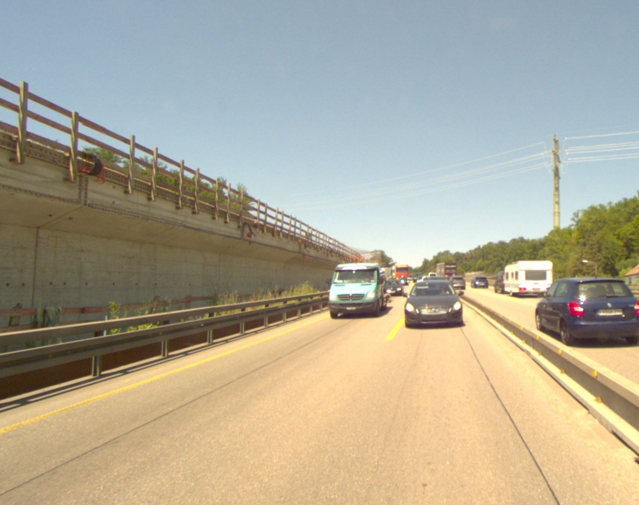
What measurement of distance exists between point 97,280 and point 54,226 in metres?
2.45

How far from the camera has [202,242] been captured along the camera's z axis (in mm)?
20013

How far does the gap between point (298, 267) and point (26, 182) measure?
24721 mm

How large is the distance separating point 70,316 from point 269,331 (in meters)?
5.92

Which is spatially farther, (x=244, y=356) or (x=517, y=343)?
(x=244, y=356)

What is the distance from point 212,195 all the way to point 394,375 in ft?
45.8

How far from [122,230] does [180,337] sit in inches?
230

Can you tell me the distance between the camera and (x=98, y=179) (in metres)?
13.7

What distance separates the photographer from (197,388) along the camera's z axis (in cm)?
792

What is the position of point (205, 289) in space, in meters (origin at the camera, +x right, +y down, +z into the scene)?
(-4.52, 1.72, 21.72)

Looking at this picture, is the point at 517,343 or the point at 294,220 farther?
the point at 294,220

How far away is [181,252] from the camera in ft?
65.3

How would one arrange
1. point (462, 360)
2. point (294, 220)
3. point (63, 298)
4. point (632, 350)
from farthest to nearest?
point (294, 220)
point (63, 298)
point (462, 360)
point (632, 350)

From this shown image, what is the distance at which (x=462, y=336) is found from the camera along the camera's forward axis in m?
12.0

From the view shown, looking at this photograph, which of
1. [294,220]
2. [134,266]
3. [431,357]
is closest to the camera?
[431,357]

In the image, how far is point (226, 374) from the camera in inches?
358

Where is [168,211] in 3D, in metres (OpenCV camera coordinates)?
(-4.65, -1.28, 17.12)

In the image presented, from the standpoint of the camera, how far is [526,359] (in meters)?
7.79

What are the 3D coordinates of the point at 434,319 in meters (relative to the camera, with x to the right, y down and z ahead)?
(3.41, 1.95, 12.78)

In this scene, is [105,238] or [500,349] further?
[105,238]

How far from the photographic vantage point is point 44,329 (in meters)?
11.3

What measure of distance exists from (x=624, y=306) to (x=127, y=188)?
1343cm

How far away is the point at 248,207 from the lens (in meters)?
23.2
